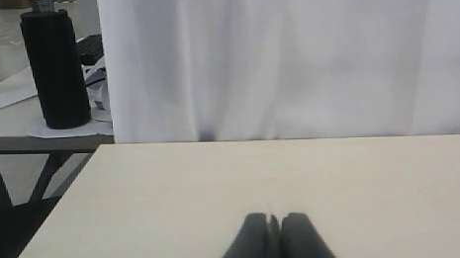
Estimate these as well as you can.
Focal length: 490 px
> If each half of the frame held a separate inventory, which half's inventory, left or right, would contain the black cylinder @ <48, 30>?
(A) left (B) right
(A)
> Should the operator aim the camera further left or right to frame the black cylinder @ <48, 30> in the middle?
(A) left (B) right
(A)
